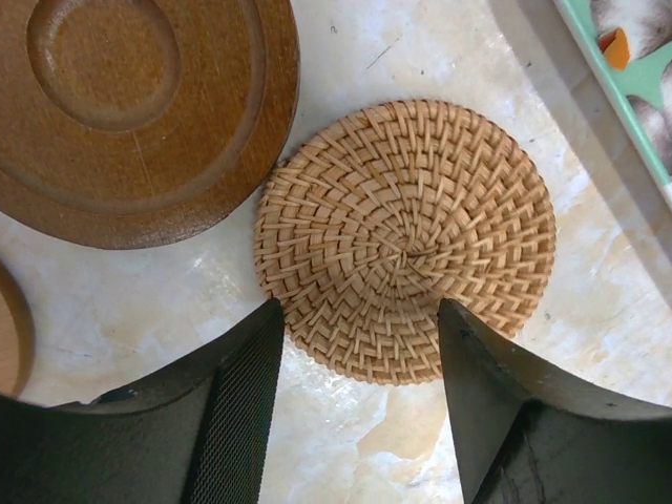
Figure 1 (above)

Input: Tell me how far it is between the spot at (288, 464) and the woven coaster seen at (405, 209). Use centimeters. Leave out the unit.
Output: 11.2
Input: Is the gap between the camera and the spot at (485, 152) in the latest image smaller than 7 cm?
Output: no
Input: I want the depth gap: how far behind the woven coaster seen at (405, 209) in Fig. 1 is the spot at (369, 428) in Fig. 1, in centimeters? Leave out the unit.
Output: 3.2
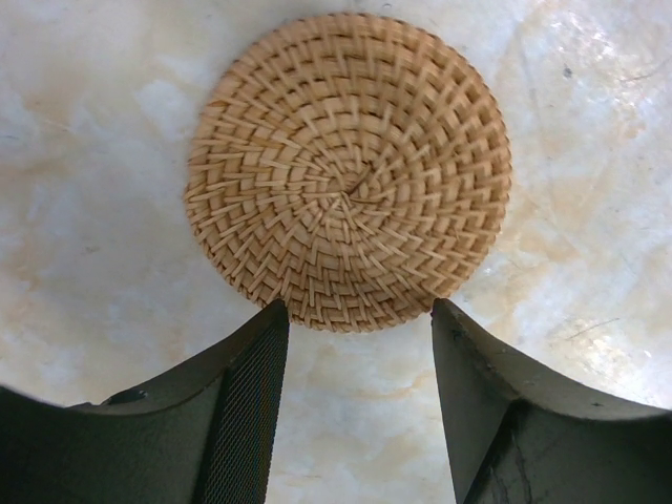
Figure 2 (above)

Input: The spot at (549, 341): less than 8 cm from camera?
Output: no
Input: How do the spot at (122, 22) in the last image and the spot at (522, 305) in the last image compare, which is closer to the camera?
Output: spot at (122, 22) in the last image
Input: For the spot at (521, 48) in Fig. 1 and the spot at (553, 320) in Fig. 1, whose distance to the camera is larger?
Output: spot at (553, 320) in Fig. 1
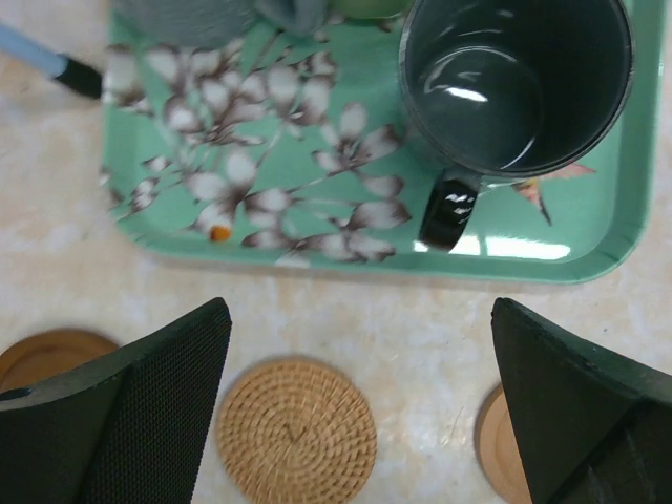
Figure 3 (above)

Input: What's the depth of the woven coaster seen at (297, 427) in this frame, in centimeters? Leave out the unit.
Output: 27.4
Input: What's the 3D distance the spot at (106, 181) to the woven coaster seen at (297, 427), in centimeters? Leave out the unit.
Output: 18.3
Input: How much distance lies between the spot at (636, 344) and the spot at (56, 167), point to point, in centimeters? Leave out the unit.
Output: 36.9
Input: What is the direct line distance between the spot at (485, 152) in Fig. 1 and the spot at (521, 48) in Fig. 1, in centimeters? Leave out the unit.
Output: 3.4
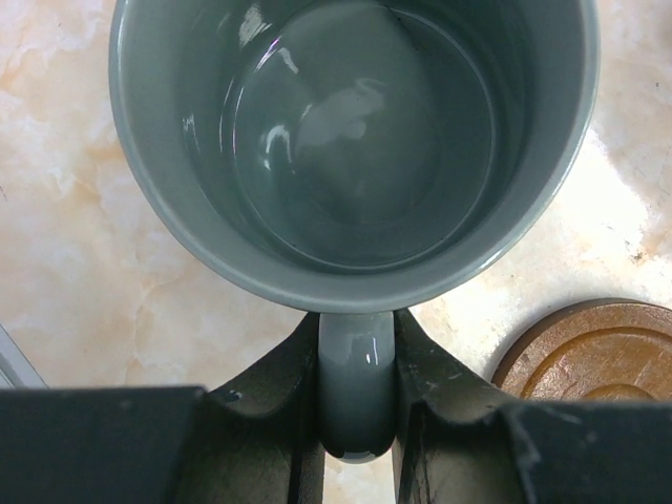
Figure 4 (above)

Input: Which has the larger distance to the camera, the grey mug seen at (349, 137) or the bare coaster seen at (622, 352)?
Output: bare coaster
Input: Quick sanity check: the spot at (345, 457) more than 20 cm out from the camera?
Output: no
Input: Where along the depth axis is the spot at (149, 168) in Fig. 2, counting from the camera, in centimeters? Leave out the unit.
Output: 14.2
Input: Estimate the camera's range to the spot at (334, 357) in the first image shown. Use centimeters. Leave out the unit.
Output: 15.8
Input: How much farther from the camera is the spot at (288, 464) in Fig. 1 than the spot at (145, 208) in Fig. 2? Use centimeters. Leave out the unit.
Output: 3.2
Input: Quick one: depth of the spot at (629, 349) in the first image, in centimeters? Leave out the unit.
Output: 16.9
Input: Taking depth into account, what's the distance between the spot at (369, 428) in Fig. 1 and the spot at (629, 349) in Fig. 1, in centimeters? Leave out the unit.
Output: 10.6
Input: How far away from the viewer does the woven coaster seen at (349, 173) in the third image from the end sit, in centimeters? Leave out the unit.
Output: 13.7
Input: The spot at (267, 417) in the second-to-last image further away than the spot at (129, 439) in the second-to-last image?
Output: yes
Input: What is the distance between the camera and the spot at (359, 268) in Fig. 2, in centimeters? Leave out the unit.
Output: 14.7
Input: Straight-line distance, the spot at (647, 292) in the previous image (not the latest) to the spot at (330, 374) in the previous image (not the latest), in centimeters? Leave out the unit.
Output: 19.2
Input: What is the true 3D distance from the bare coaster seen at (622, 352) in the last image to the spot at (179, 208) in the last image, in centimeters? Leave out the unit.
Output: 17.9
